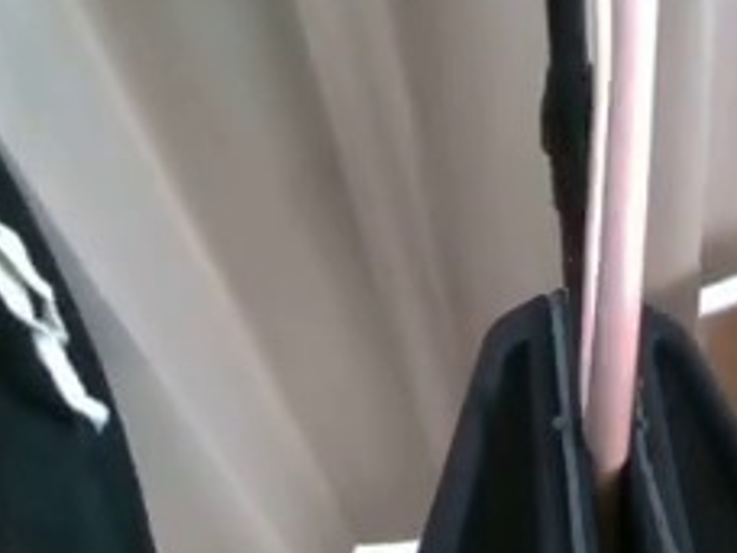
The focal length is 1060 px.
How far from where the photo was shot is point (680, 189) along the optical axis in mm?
1167

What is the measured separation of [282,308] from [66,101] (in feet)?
1.020

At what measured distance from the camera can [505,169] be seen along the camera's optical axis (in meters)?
1.012

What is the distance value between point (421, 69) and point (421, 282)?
0.228m

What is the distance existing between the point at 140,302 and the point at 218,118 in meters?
0.147

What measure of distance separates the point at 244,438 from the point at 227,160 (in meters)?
0.281

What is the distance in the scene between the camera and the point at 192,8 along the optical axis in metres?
0.735

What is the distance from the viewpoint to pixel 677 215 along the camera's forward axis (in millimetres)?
1199

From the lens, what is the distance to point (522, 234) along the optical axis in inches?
42.35

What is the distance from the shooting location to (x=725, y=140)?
1.218 metres

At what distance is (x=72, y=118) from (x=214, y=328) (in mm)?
255

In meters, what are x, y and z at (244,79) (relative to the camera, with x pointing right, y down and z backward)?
(-0.084, -0.137, -0.779)

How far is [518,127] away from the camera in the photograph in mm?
975

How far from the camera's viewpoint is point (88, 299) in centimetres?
75.6

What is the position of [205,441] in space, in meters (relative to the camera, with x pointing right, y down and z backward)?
(-0.135, 0.140, -0.910)

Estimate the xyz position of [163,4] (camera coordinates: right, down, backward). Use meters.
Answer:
(-0.130, -0.175, -0.732)

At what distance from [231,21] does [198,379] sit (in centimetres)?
30.8

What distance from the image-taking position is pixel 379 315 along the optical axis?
0.985 metres
